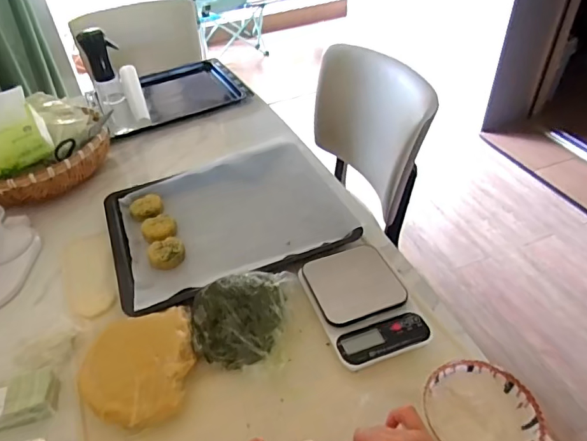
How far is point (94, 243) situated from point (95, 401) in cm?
30.1

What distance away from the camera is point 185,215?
0.815m

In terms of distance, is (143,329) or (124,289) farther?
(124,289)

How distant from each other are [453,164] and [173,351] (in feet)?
5.812

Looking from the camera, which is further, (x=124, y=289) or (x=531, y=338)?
(x=531, y=338)

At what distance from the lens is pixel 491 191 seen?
1950 mm

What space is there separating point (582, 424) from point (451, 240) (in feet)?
2.342

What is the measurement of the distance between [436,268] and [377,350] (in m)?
1.139

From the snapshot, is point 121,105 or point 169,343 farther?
point 121,105

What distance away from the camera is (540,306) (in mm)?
1547

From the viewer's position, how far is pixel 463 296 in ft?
5.107

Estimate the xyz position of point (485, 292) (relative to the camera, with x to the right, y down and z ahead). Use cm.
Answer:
(65.1, 24.5, 156.9)

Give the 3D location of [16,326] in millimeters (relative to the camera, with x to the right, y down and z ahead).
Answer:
(-419, 160, 655)

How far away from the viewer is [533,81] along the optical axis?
2.206 m

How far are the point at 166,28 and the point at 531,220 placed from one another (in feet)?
5.290

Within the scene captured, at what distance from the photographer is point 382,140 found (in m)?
1.110

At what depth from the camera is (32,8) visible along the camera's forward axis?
5.276 ft

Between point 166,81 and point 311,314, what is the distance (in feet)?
2.951

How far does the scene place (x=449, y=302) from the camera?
156.6 centimetres

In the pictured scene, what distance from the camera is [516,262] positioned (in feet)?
5.459

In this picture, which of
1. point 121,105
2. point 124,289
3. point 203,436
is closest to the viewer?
point 203,436

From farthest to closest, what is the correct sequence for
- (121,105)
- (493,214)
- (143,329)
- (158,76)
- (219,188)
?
(493,214) → (158,76) → (121,105) → (219,188) → (143,329)

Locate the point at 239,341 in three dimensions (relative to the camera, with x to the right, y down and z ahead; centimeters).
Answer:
(-6.8, 15.2, 56.4)
